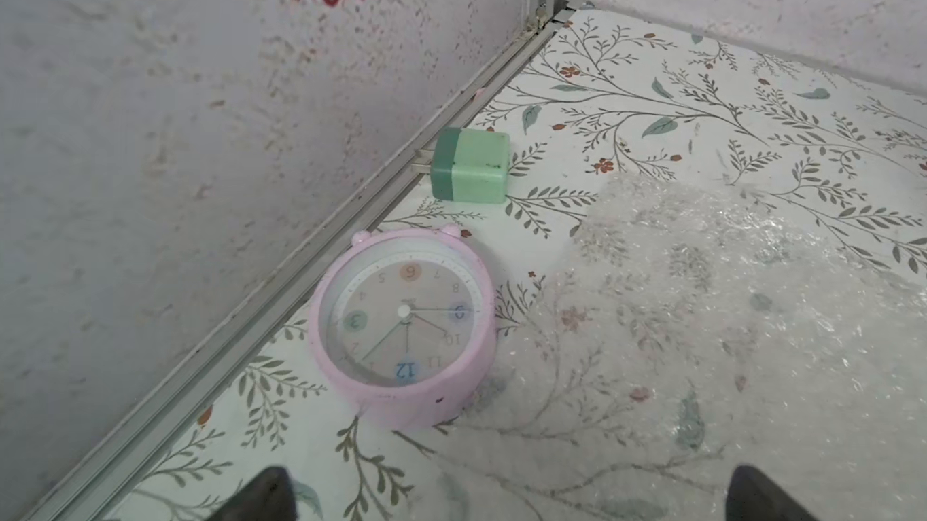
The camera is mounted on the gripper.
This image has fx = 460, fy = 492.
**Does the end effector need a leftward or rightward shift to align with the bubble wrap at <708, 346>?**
Right

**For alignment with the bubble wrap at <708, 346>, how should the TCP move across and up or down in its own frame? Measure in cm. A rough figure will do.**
Right by 9 centimeters / down by 6 centimeters

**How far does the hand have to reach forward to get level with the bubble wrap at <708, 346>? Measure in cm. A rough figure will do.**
11 centimeters

